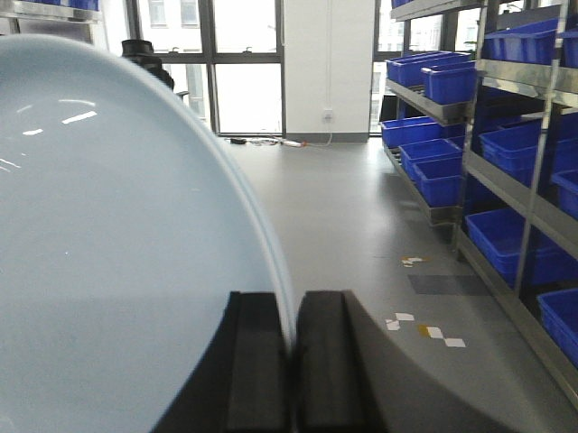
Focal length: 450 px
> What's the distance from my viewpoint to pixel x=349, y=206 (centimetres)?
309.4 centimetres
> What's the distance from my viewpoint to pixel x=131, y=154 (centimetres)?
14.1 centimetres
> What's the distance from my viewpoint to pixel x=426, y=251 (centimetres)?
243.3 centimetres
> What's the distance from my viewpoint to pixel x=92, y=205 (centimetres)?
14.4 centimetres
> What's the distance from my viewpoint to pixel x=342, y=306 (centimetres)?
10.4 centimetres
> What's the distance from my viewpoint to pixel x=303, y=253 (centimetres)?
240.1 centimetres
